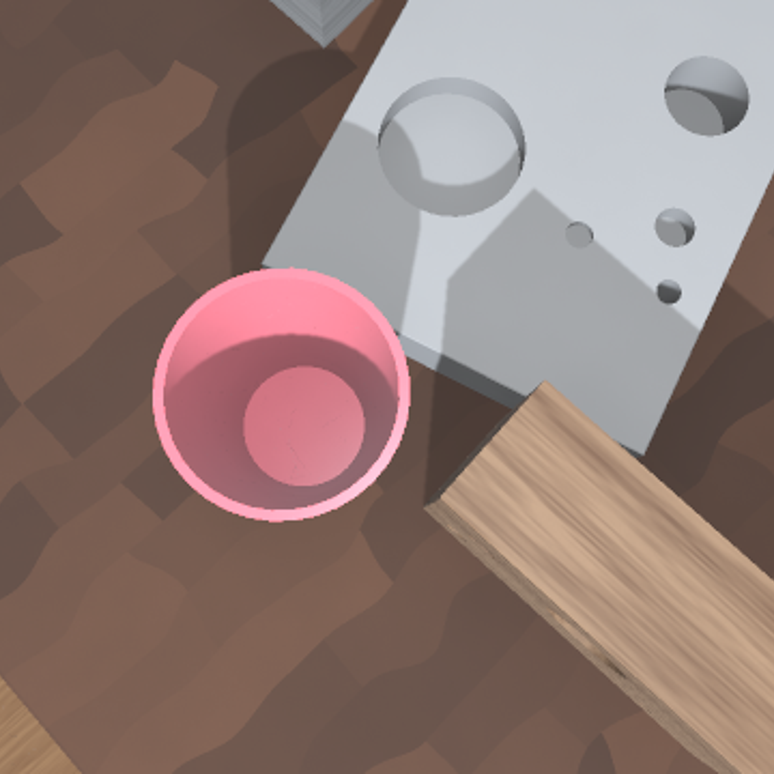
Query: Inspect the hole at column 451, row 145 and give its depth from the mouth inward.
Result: About 1.3 cm.
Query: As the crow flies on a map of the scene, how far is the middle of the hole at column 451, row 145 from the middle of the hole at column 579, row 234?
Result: About 5.6 cm.
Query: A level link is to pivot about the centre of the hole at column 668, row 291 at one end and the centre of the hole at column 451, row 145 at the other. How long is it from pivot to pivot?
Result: About 9.4 cm.
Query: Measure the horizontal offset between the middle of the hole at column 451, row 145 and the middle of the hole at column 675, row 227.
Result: About 8.5 cm.
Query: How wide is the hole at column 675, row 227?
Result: About 1.5 cm.
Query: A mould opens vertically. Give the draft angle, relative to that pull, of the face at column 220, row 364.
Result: About 8°.
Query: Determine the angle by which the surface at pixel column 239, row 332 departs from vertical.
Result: About 8°.
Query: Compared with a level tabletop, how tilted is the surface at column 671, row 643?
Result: About 0°.
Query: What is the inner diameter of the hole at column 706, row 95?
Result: About 3.2 cm.
